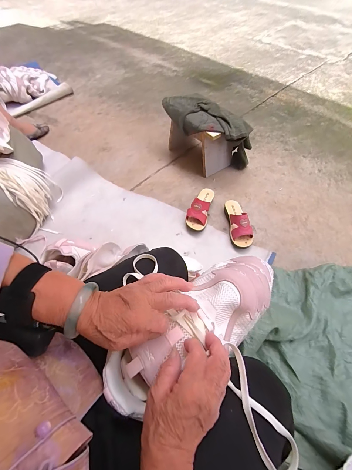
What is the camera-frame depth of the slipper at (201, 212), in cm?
96.4
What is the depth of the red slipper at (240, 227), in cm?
91.9
